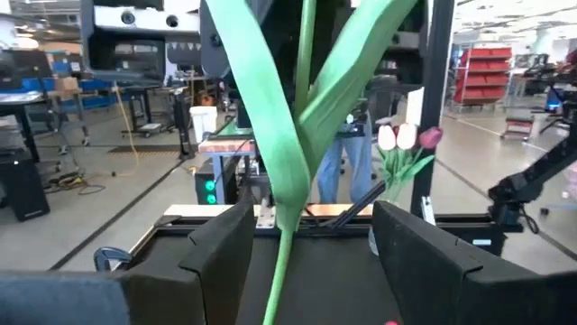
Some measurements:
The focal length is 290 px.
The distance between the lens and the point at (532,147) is 4.150 meters.
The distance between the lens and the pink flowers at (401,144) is 0.544 meters.
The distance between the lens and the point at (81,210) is 2.901 meters.
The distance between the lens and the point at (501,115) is 5.148 meters.
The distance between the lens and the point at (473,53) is 4.991 meters.
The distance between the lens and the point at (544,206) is 2.509 meters.
